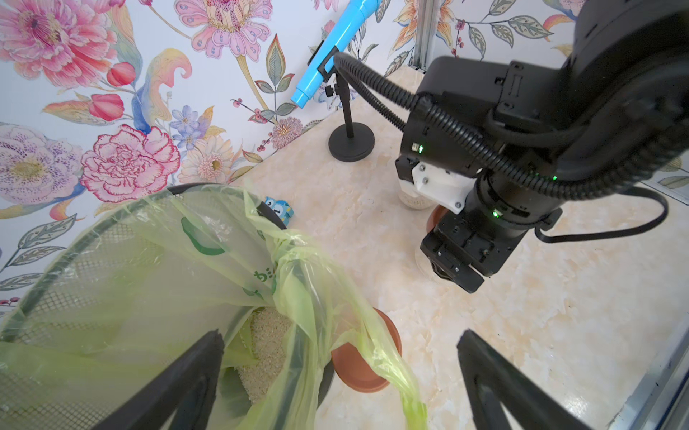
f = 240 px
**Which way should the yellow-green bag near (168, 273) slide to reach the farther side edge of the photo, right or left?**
Right

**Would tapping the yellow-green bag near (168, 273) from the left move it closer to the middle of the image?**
Yes

